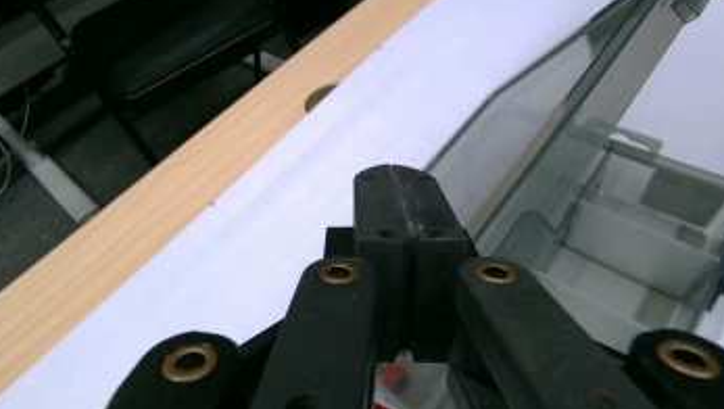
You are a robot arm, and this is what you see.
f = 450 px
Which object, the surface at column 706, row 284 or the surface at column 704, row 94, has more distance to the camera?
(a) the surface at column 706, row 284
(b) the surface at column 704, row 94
b

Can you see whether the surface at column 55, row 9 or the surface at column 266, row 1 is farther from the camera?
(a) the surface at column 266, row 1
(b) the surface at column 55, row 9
b

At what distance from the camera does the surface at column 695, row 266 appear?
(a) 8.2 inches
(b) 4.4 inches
a

